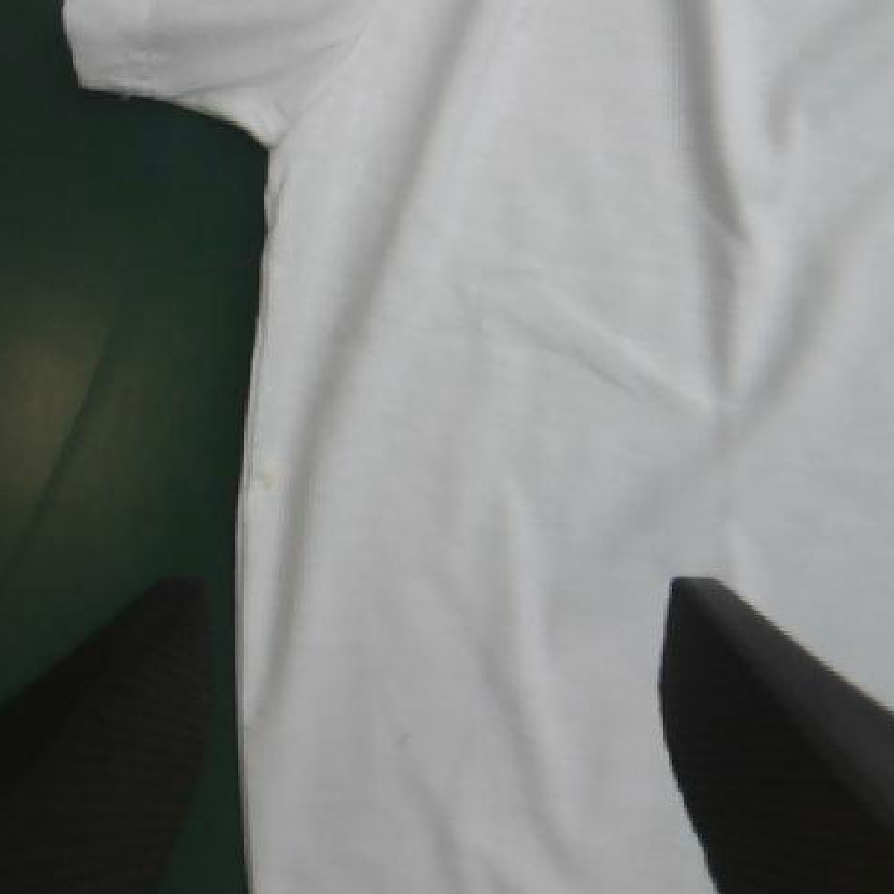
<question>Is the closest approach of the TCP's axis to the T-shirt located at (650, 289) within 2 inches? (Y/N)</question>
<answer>N</answer>
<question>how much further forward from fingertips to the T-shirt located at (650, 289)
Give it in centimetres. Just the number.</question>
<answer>17.3</answer>
